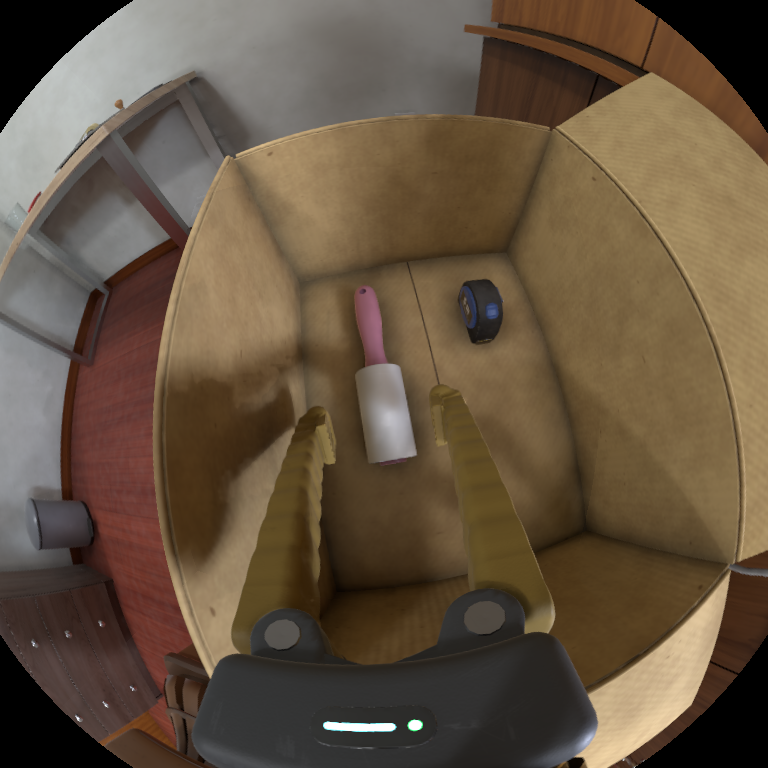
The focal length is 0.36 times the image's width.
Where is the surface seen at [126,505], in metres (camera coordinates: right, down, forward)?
(-1.087, 0.513, 0.722)

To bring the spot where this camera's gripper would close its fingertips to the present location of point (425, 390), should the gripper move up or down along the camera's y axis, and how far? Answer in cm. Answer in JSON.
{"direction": "up", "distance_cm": 2.2}

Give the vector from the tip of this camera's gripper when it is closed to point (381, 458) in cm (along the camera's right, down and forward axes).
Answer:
(0.0, 4.3, 3.3)

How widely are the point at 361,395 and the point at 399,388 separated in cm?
4.1

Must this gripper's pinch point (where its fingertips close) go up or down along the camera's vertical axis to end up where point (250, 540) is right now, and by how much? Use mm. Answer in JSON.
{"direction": "down", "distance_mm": 72}

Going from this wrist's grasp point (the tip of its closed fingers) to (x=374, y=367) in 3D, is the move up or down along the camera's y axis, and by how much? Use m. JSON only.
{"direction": "up", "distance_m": 0.048}

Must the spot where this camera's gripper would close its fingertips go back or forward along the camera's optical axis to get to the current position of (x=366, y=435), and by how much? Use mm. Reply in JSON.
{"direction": "forward", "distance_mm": 51}

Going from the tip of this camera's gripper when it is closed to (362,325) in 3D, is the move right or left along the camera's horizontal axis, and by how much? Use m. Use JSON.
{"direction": "left", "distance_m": 0.023}

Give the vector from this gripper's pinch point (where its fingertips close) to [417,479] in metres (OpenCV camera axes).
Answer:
(0.041, 0.079, 0.071)

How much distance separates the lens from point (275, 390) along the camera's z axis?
24.7cm

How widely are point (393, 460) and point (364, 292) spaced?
213mm

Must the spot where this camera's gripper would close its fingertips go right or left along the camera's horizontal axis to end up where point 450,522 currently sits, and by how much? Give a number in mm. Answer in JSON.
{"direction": "right", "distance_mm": 79}

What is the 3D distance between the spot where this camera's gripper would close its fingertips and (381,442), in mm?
46

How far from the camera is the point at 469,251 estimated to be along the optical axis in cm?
37.8

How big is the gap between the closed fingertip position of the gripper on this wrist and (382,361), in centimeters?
9.3

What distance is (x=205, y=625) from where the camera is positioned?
0.076 m

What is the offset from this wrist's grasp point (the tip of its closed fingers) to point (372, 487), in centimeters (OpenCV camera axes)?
(-1.1, 8.9, 7.2)

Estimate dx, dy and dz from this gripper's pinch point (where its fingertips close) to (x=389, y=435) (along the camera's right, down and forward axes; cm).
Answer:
(0.8, 2.0, 3.7)

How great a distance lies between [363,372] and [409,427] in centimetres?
7.6

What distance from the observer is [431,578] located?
0.877 feet
